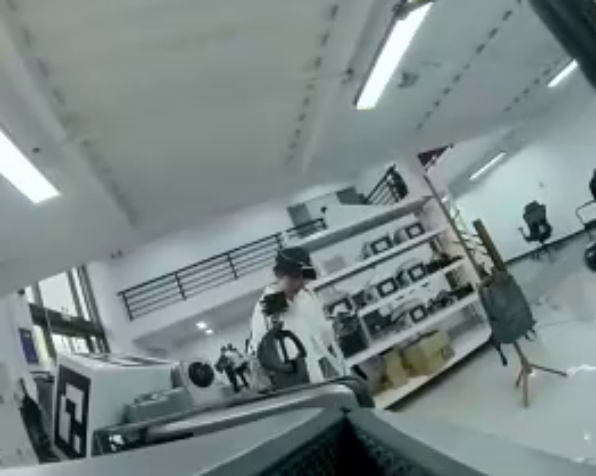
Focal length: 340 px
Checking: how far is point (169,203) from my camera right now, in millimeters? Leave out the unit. 3598
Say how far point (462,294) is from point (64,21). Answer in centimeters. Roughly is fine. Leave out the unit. 389
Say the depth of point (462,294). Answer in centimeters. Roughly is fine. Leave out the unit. 335
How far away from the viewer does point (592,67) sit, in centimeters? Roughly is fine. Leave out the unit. 21
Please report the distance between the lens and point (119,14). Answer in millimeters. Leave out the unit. 1563
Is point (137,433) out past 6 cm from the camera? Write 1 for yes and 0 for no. 1
